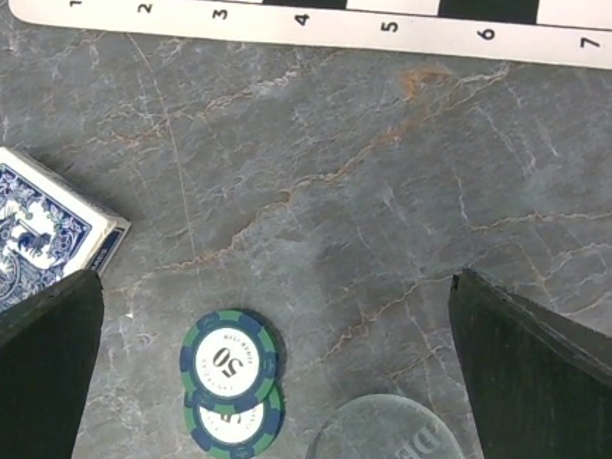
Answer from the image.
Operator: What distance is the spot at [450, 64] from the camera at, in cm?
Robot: 23.7 centimetres
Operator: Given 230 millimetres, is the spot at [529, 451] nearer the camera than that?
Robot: yes
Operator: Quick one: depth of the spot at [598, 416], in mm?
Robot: 82 millimetres
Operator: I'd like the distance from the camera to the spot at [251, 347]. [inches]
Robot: 9.2 inches
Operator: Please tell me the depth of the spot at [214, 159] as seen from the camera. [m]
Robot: 0.254 metres
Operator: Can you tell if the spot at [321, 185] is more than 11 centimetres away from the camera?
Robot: yes
